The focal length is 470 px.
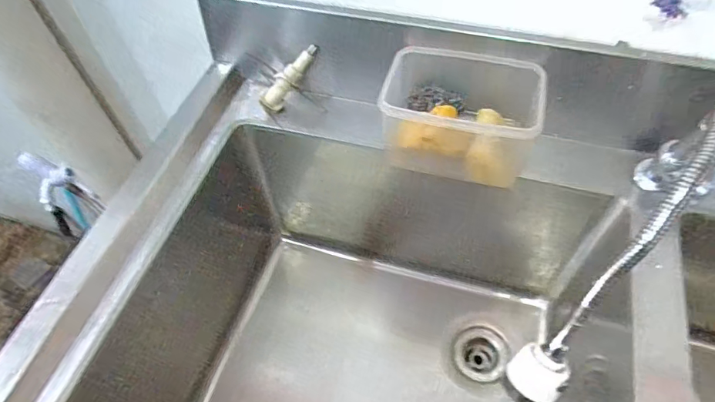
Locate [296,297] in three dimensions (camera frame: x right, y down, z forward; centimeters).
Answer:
(-10.7, 16.9, 82.1)

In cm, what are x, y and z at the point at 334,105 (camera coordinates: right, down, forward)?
(-3.2, -13.4, 65.7)

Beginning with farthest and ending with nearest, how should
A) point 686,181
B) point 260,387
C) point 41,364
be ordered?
point 260,387 → point 41,364 → point 686,181

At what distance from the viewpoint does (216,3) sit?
0.632 meters

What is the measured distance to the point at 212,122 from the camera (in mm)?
632

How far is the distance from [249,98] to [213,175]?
0.416ft

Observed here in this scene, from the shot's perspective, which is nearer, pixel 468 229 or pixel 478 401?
pixel 478 401

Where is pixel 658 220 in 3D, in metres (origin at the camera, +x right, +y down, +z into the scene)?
(0.232, 0.015, 0.362)

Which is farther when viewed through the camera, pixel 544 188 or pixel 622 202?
pixel 544 188

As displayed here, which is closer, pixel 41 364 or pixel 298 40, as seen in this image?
pixel 41 364

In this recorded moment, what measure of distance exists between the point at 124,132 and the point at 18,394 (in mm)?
649

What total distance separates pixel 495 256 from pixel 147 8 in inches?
29.16

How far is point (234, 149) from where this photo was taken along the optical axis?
2.092 ft

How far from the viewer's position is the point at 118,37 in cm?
78.8

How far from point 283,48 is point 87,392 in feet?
1.565

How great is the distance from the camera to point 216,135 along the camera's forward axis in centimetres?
62.0

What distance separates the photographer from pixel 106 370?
1.562 ft

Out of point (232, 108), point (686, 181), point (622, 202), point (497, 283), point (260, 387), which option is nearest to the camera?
point (686, 181)

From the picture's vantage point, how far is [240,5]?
24.79 inches

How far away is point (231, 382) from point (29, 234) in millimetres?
1736

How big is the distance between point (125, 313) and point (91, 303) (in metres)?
0.034

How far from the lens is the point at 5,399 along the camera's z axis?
427mm

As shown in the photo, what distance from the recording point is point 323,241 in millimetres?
832
